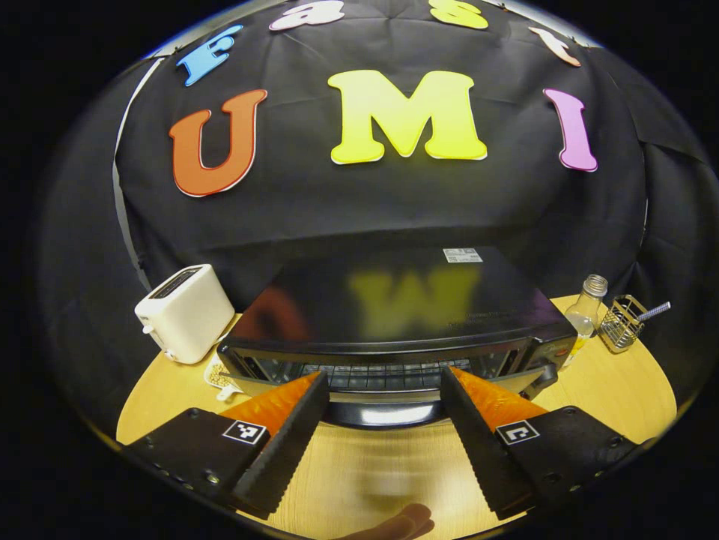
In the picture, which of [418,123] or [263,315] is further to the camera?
[418,123]

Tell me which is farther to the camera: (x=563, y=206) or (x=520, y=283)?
(x=563, y=206)

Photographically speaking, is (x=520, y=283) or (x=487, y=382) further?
(x=520, y=283)

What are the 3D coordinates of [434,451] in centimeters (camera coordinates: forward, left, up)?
(20.3, -8.2, -25.3)

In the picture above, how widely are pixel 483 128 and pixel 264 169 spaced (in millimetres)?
483

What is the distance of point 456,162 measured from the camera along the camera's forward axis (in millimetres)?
417

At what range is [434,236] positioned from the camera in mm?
484

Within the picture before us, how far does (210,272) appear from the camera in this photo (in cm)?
46.1

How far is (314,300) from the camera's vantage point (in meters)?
0.231

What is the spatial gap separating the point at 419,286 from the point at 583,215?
58.4 cm

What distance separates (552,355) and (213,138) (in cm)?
74.3

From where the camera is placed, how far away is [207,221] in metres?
0.508

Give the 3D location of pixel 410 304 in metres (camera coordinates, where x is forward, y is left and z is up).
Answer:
(0.205, -0.044, -0.035)

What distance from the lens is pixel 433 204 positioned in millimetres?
458

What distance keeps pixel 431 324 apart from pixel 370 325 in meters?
0.048

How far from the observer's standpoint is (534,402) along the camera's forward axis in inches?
8.75

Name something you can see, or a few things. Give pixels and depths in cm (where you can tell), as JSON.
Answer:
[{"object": "pale wooden worktop", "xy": [609, 382]}, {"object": "black electric oven", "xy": [392, 315], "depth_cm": 19.4}, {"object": "small clear glass bottle", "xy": [588, 304]}, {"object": "white toaster", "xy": [183, 313]}, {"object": "wire mesh holder", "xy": [622, 322]}]

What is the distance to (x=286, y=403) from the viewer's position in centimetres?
10.0
